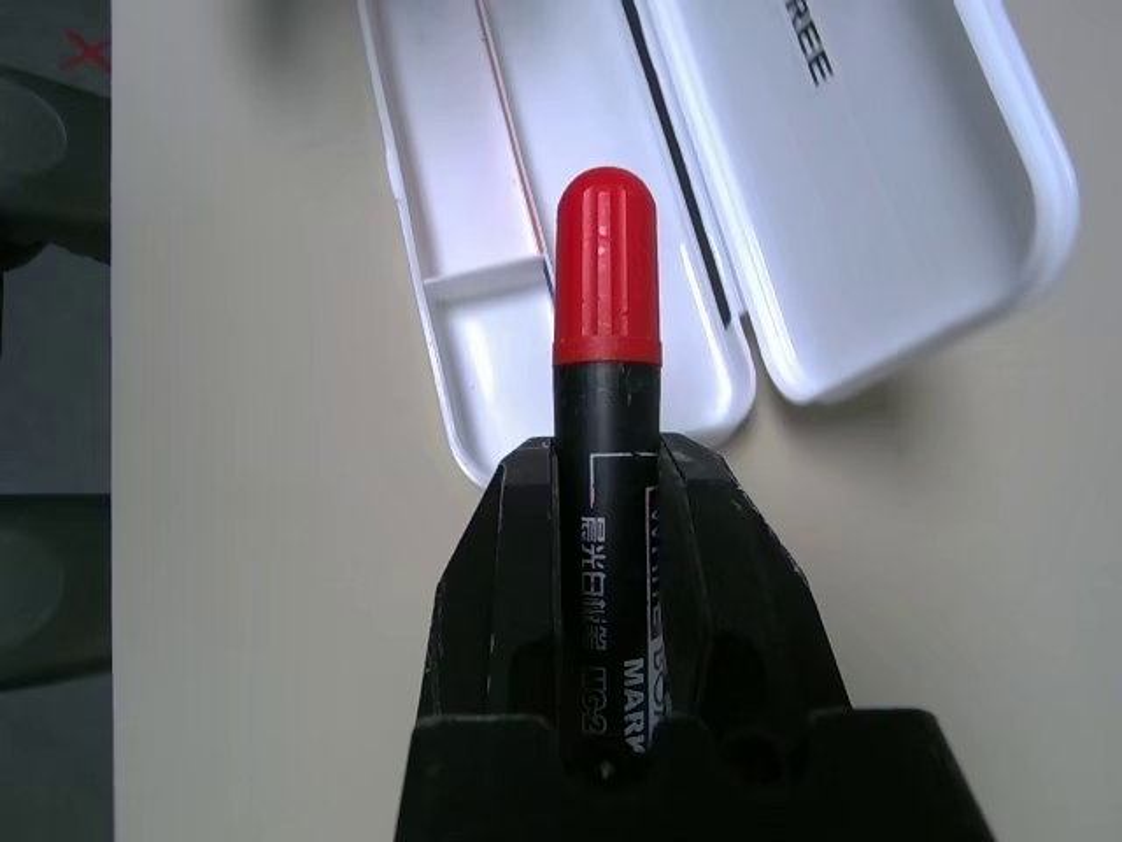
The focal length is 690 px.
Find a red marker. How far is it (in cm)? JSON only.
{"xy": [605, 334], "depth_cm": 11.1}
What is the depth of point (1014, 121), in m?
0.113
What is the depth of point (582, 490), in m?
0.109
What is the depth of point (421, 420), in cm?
19.9
